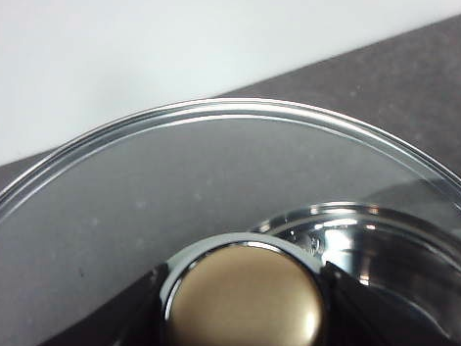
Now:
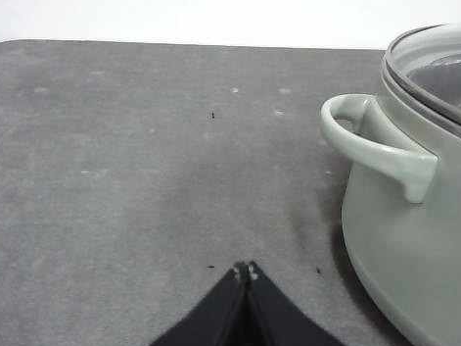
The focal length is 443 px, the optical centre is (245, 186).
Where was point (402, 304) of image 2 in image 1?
out of view
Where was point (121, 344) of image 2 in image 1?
out of view
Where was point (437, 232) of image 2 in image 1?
out of view
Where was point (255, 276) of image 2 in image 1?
on the gripper
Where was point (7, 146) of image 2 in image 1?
out of view
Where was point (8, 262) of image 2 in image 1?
out of view
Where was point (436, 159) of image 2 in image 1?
out of view
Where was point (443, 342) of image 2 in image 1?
out of view
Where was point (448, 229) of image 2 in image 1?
out of view
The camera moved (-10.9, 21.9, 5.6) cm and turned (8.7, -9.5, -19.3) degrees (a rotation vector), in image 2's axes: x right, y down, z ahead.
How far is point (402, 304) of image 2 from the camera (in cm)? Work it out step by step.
Same point in image 1: out of view, so can't triangulate
Depth ~ 23.3 cm
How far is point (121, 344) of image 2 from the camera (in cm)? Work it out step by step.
Same point in image 1: out of view, so can't triangulate
Depth ~ 25.2 cm
